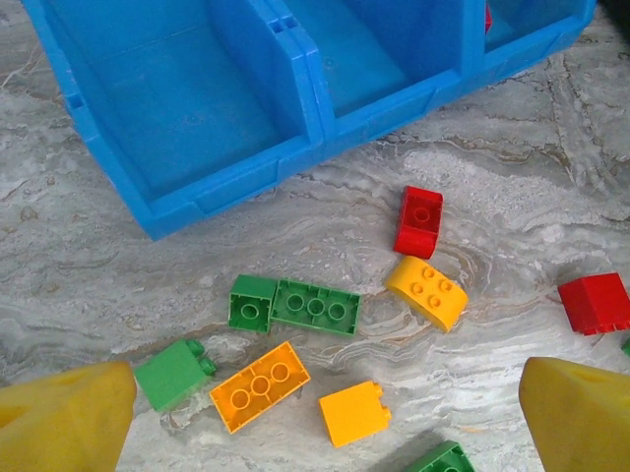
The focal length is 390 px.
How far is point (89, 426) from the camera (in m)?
0.077
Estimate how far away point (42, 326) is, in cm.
29.4
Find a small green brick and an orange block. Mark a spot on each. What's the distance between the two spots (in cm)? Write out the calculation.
Small green brick: at (252, 292), depth ≈ 28.4 cm
Orange block: at (248, 393), depth ≈ 26.8 cm
Offset across the image ≈ 6.9 cm
Depth offset = 28.4 - 26.8 = 1.6 cm
Distance = sqrt(offset across the image^2 + depth offset^2) = sqrt(6.9^2 + 1.6^2) = 7.1 cm
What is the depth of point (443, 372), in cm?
29.7
